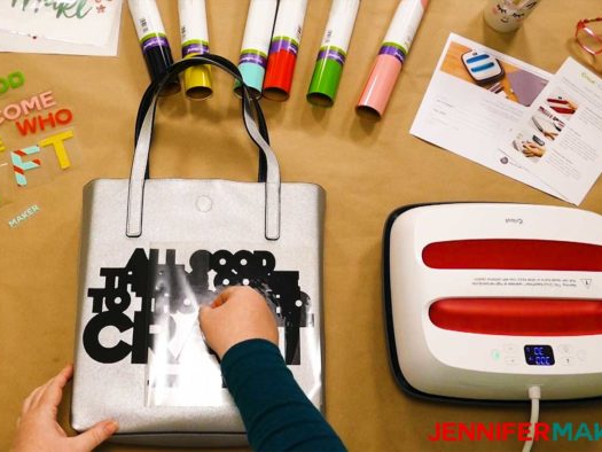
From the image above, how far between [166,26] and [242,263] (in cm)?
40

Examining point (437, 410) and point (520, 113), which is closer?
point (437, 410)

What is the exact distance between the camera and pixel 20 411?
0.65 m

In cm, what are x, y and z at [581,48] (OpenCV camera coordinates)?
(41, -26, 89)

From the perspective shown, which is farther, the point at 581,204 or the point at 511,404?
the point at 581,204

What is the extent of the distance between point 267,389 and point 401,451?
24 cm

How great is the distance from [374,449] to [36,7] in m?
0.76

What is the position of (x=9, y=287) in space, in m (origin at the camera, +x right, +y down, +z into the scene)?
(-0.36, 0.08, 0.70)

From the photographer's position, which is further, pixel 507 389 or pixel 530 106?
pixel 530 106

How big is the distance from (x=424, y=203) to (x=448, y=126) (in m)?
0.15

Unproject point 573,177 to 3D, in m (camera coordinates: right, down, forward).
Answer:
(0.37, -0.07, 0.81)

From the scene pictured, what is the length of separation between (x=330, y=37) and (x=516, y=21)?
271 mm

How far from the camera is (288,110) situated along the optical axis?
81 centimetres

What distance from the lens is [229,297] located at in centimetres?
62

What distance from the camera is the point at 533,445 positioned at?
0.68 meters

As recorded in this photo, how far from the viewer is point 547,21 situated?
895 mm

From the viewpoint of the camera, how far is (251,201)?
0.67 metres

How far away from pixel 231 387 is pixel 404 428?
245 millimetres

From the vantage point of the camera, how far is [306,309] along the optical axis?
25.8 inches

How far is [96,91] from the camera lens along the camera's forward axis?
0.80 meters

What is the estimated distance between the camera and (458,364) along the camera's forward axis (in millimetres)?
609
